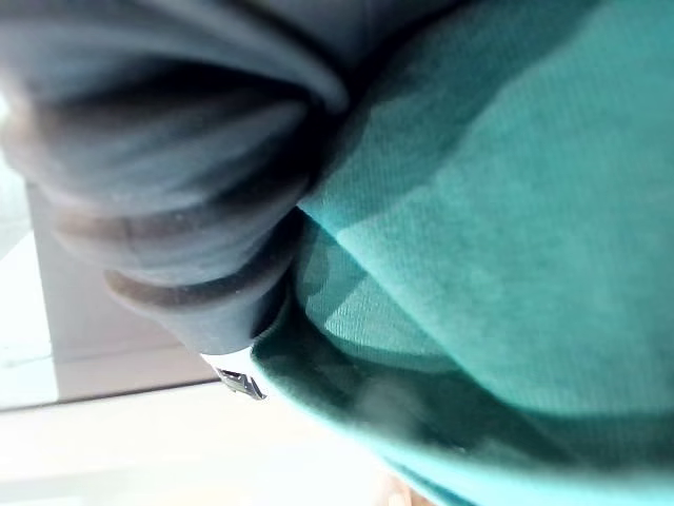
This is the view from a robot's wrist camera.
- estimated 3D distance, the surface at [186, 287] to the surface at [132, 219]: 0.8 in
- camera-nearest of the surface at [272, 315] and the surface at [132, 219]: the surface at [132, 219]
- depth at the surface at [377, 335]: 3.1 in
- the surface at [444, 326] ↔ the surface at [654, 460] distance: 1.4 in
- distance between the surface at [377, 335] and the surface at [127, 279]: 2.6 in
- depth at the surface at [444, 326]: 2.7 in
- the surface at [127, 279] z-depth: 3.2 in
- the surface at [654, 460] compared to the surface at [186, 287], nearer: the surface at [654, 460]
